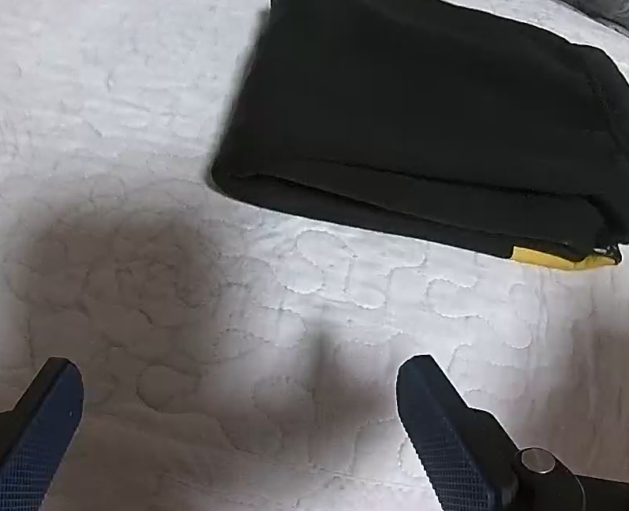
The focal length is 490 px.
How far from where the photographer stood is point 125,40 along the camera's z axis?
1.004 feet

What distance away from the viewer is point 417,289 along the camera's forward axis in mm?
238

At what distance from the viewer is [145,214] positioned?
0.761 feet

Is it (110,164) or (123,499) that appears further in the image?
(110,164)

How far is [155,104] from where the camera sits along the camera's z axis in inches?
10.75

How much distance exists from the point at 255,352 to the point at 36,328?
3.85 inches

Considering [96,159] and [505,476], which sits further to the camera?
[96,159]

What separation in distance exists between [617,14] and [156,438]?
0.581m

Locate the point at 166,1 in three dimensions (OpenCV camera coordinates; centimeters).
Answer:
(-11.3, -20.4, 34.3)

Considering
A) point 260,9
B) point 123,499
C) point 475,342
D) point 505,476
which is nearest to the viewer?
point 505,476

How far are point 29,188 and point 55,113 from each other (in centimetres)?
6.0

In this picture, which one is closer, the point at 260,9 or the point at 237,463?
the point at 237,463

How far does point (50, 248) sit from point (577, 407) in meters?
0.275

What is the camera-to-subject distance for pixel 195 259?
22.4 centimetres

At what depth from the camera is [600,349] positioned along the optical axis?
0.786ft

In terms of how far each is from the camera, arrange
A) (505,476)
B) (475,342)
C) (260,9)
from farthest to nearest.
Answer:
(260,9) > (475,342) > (505,476)

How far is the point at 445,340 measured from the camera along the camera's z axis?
0.740 ft

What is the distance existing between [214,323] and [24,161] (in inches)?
5.72

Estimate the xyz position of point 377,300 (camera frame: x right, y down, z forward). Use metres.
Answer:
(0.030, 0.021, 0.230)

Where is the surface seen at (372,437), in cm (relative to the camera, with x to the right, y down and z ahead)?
(2.6, 7.5, 19.5)

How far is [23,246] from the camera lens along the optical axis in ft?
0.686

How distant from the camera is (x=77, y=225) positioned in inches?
8.69

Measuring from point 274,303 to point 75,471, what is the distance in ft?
0.369
